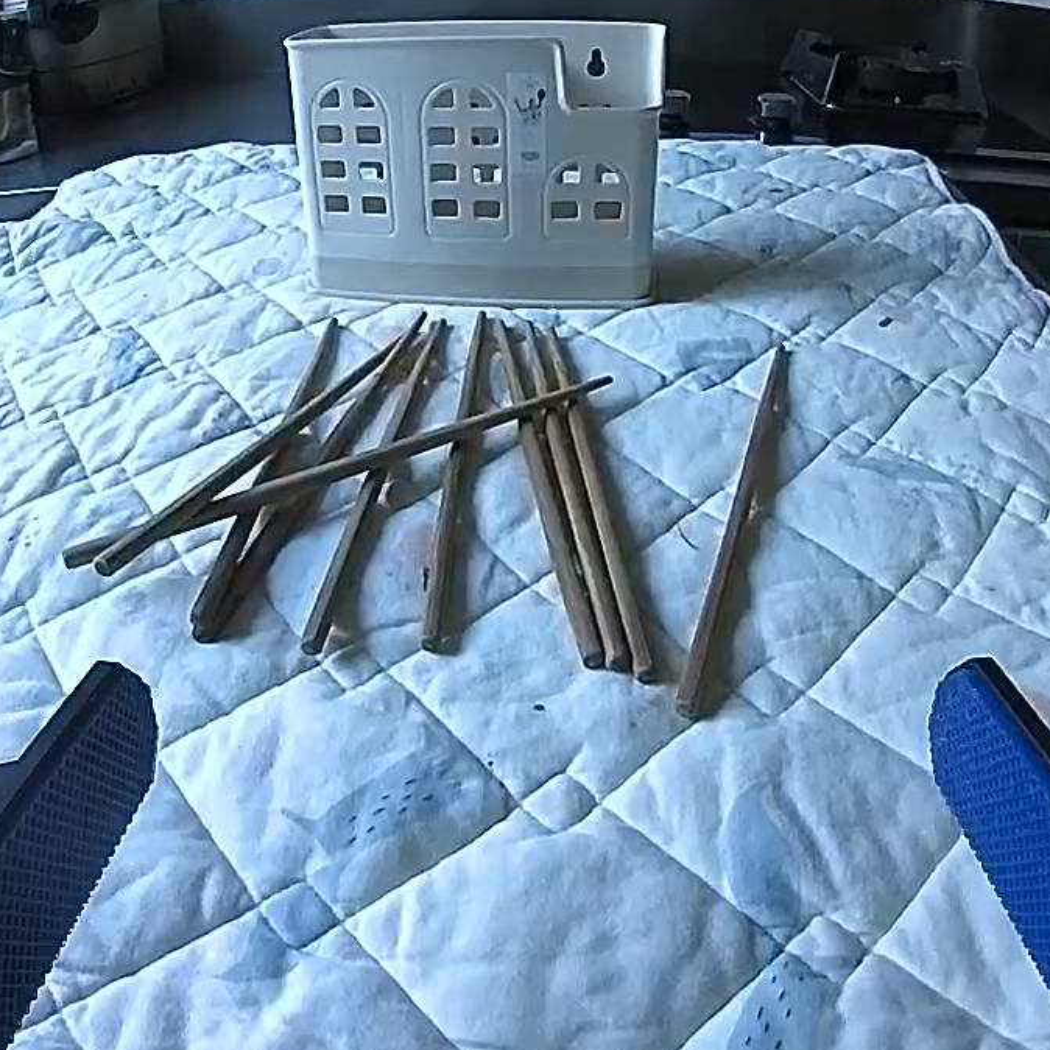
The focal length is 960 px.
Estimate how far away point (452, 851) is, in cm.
22.6
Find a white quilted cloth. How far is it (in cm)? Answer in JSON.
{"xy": [455, 976], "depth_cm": 19.4}
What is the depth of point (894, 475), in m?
0.368
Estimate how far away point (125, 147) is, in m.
0.966
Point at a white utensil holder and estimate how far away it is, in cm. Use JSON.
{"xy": [472, 159], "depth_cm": 47.6}
